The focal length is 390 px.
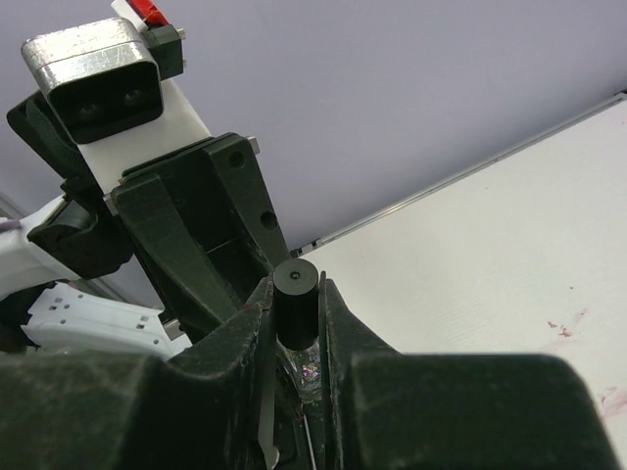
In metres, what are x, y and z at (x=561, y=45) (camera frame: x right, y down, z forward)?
(0.400, -0.312, 0.618)

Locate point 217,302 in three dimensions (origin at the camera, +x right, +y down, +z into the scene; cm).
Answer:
(-4.4, 2.9, 16.9)

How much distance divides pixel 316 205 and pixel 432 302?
0.938 feet

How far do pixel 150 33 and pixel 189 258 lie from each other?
97 millimetres

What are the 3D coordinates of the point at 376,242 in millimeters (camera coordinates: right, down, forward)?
(100, 9, 637)

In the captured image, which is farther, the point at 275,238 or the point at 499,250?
the point at 499,250

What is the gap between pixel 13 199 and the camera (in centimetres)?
58.6

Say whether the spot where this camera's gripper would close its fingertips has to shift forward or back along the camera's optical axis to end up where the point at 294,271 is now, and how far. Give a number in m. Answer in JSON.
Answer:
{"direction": "back", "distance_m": 0.028}

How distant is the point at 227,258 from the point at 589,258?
1.507 ft

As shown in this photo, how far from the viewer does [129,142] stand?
0.18 meters

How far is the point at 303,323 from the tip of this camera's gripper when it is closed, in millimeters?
25

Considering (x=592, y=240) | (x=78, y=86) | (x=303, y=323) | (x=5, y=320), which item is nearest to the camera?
(x=303, y=323)

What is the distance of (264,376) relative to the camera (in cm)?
9.1

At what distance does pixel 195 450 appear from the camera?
0.169 ft

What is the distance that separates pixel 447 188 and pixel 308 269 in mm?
588

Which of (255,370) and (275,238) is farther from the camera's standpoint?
(275,238)

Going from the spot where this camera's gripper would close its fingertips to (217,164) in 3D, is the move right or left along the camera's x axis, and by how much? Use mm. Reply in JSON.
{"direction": "left", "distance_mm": 40}

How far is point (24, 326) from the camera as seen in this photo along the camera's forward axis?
407 mm

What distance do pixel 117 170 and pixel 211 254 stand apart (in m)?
0.06

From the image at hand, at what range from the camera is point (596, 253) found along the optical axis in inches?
18.23

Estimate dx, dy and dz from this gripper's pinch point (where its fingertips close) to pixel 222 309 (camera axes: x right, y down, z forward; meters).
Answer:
(-0.035, 0.012, 0.019)

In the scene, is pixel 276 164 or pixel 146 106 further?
pixel 276 164

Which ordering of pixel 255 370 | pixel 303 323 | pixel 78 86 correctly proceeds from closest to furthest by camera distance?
pixel 255 370, pixel 303 323, pixel 78 86

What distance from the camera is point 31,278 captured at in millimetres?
337

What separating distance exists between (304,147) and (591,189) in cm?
42.4

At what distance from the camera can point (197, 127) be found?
195 mm

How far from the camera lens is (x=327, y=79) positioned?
1.882ft
